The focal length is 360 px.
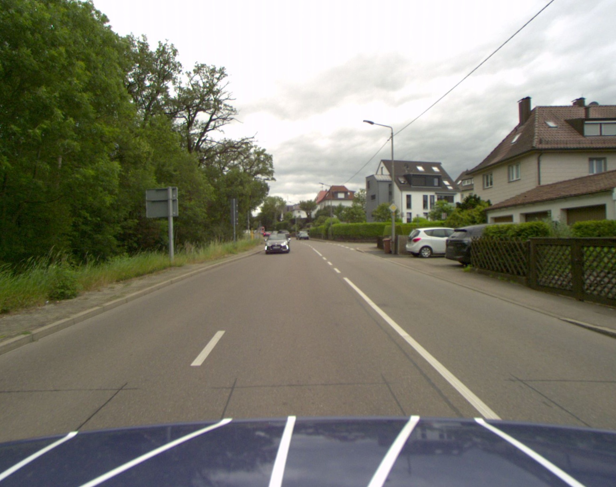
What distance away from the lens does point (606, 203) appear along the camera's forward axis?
1371cm

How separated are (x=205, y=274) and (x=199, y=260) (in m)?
5.12

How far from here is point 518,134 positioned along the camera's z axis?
28.8m

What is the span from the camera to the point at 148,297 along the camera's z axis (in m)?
9.54

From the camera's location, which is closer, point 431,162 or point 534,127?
point 534,127

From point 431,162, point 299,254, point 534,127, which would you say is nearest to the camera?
point 299,254

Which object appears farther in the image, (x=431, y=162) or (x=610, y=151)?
(x=431, y=162)

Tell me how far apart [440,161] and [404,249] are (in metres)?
51.3

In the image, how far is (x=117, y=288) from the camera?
10.7 metres

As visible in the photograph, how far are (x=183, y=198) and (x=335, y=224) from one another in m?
25.8

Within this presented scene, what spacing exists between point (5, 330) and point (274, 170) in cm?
6947

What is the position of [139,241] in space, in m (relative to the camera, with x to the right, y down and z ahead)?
(-13.17, -0.17, 27.69)

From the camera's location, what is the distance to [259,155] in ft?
240

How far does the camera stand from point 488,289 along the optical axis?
9947 millimetres

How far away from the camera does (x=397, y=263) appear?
659 inches

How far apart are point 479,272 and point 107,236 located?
19839 mm

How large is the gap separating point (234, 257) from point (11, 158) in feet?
46.5

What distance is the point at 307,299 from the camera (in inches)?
347

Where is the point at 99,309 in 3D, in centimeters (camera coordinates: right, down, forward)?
(-461, 145, 788)

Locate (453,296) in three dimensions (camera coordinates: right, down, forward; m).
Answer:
(3.57, 1.30, 9.21)

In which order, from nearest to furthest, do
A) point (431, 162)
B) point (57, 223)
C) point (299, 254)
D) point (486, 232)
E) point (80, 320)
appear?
point (80, 320) → point (486, 232) → point (57, 223) → point (299, 254) → point (431, 162)

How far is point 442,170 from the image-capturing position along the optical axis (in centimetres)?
6506

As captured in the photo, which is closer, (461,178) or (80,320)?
(80,320)
